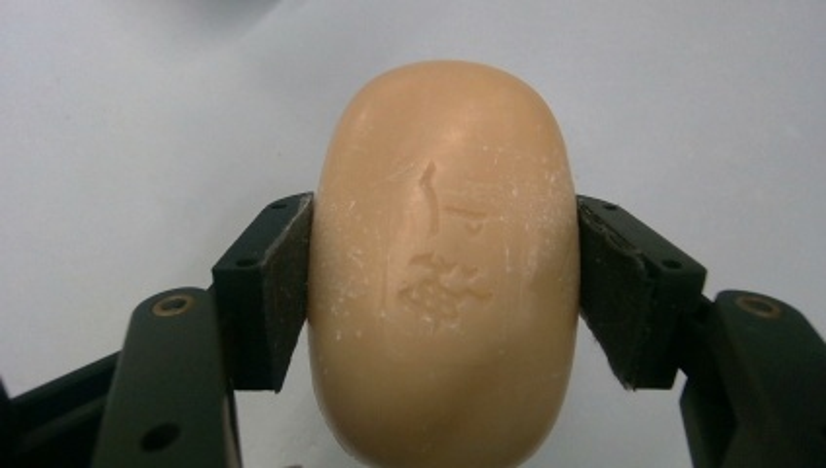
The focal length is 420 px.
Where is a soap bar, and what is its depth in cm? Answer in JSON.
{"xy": [445, 248], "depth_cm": 7.5}
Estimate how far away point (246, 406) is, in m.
0.160
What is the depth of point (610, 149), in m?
0.180
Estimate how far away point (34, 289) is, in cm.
17.4
